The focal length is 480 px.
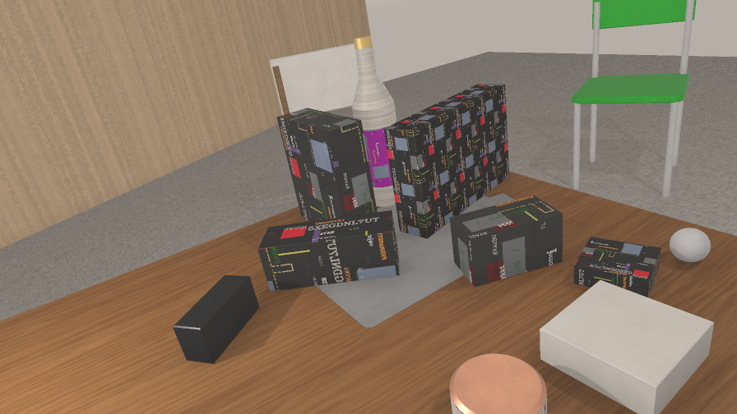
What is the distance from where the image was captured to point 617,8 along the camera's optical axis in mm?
2282

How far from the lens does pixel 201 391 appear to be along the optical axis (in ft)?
1.765

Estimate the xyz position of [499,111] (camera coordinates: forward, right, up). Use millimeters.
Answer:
(861, 235, 172)

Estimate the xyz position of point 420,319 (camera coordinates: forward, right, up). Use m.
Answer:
(0.589, 0.064, -0.138)

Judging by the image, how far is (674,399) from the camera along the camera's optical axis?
1.411 ft

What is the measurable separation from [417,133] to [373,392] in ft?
1.201

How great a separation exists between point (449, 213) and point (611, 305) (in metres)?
0.337

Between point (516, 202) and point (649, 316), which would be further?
point (516, 202)

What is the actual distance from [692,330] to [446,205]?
0.400 meters

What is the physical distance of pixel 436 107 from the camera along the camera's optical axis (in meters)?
0.790

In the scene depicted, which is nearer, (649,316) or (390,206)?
(649,316)

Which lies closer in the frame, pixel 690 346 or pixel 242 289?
pixel 690 346

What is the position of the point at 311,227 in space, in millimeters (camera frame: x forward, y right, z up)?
(703, -84, -31)

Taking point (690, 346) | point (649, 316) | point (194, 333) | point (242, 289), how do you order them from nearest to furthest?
1. point (690, 346)
2. point (649, 316)
3. point (194, 333)
4. point (242, 289)

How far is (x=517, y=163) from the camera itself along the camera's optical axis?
9.196ft

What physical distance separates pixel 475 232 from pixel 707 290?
268 mm

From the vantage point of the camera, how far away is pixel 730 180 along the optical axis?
7.213 ft

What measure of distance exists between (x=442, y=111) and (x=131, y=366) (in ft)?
1.853

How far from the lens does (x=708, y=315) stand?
1.690ft

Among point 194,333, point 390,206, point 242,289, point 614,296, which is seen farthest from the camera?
point 390,206

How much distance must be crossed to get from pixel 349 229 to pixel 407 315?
0.493ft

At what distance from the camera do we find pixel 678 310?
1.546ft

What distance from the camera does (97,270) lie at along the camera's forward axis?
2433 millimetres
